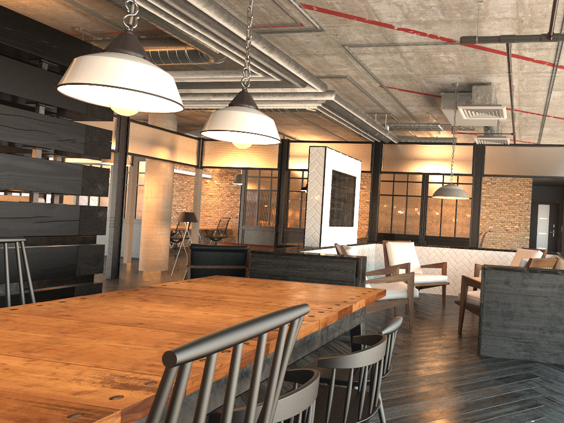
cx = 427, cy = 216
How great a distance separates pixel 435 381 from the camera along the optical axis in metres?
3.48

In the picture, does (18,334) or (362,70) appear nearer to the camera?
(18,334)

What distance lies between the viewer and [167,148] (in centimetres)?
878

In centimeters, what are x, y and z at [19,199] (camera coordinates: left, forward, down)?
(380, 427, -16)

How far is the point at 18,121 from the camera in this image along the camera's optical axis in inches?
149

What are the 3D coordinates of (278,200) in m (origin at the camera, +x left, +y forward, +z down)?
(3.00, 9.27, -0.32)

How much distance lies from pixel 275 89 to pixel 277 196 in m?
4.05

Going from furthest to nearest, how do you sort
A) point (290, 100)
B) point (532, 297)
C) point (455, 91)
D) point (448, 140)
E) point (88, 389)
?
point (448, 140), point (455, 91), point (290, 100), point (532, 297), point (88, 389)

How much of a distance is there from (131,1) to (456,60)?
414 cm

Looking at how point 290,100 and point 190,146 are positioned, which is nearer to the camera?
point 290,100

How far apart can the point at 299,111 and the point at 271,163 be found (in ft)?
9.45

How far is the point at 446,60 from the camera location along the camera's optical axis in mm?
5322

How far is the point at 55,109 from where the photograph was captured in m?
4.24

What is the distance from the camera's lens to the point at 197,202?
9.60 meters

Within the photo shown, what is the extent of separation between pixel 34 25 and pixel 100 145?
3.72 feet

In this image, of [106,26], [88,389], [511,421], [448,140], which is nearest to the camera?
[88,389]

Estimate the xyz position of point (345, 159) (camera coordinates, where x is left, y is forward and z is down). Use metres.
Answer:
(1.17, 6.48, -0.80)

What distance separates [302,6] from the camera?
4144mm

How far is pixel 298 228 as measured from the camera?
405 inches

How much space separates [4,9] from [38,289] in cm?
234

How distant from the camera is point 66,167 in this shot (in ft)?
13.8

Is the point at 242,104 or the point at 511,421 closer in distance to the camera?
the point at 242,104

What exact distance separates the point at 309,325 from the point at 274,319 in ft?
3.42
